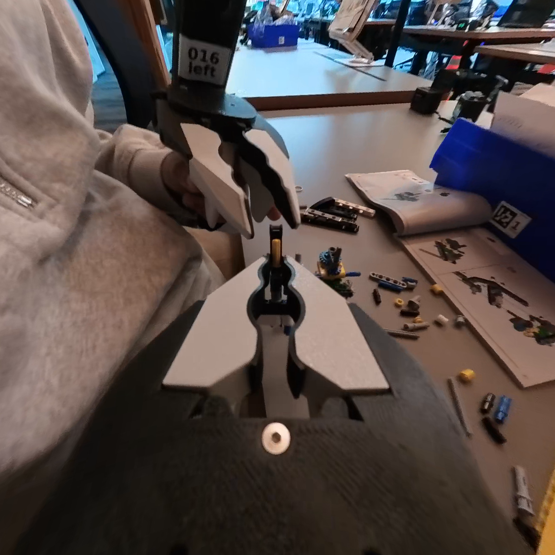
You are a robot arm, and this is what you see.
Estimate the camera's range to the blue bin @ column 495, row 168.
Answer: about 28 centimetres
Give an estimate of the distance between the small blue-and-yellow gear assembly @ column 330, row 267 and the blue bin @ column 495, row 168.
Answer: about 27 centimetres
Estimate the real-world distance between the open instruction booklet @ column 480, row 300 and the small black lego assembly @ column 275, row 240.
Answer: about 23 centimetres
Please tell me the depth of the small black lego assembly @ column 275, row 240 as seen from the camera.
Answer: about 14 centimetres
